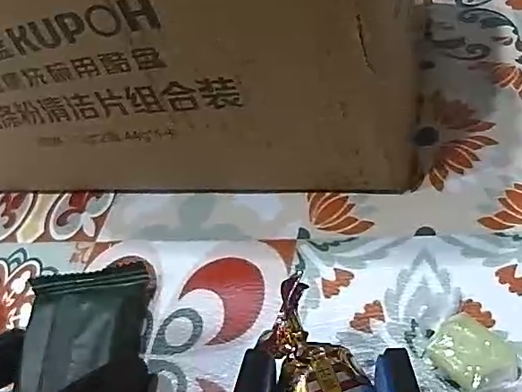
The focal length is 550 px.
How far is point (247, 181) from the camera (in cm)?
20.9
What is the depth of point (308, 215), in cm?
20.2
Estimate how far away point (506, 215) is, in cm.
18.2
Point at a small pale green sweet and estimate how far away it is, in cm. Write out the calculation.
Location: (473, 358)
Endpoints: (456, 384), (491, 331)
Size in the image = √((491 - 456)² + (384 - 331)²) = 64 px
Real size ≈ 1.8 cm
Distance from the camera = focal length · real size / size in the image = 550 · 1.8 / 64 = 15.5 cm
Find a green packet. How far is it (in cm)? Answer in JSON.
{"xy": [85, 318], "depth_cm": 17.9}
